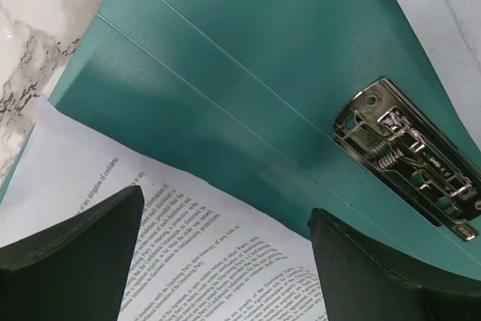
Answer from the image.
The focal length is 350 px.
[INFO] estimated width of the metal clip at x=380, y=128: 3.4 centimetres
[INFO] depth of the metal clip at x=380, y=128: 15.6 centimetres
